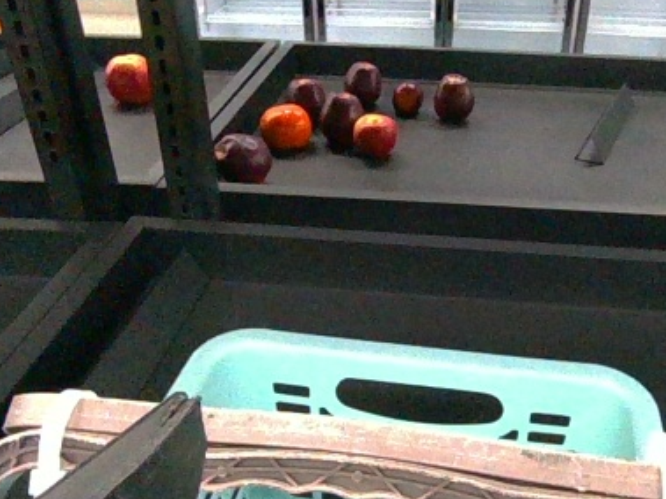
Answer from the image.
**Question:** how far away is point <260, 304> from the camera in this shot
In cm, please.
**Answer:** It's roughly 83.6 centimeters from the lens.

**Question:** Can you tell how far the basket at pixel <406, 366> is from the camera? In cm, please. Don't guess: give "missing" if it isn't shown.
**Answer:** The camera is 44.2 centimeters from the basket at pixel <406, 366>.

